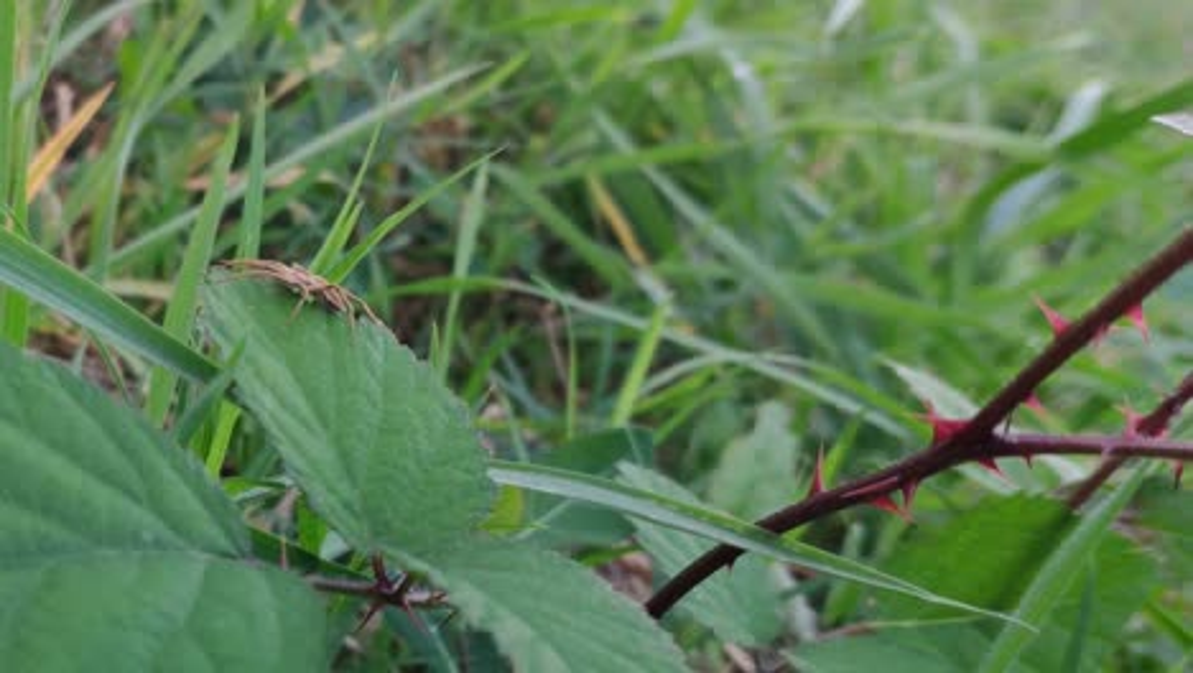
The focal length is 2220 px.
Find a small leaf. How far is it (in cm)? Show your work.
Position in the image: (353, 419)
Edge pixels: (212, 276), (467, 531)
Size in the image = sqrt((467 - 212)^2 + (531 - 276)^2) = 361 px
Actual size ≈ 6.3 cm
Depth = focal length * actual size / size in the image = 2220 * 6.3 / 361 = 38.7 cm
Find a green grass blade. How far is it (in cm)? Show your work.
Position in the image: (704, 523)
Edge pixels: (490, 462), (1015, 620)
Size in the image = sqrt((1015 - 490)^2 + (620 - 462)^2) = 548 px
Actual size ≈ 10.6 cm
Depth = focal length * actual size / size in the image = 2220 * 10.6 / 548 = 42.9 cm
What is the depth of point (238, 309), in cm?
39.5
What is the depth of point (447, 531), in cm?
38.1
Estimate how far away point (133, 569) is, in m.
0.352
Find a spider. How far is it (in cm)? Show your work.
Position in the image: (304, 286)
Edge pixels: (223, 261), (381, 322)
Size in the image = sqrt((381 - 223)^2 + (322 - 261)^2) = 169 px
Actual size ≈ 3.1 cm
Depth = focal length * actual size / size in the image = 2220 * 3.1 / 169 = 40.7 cm
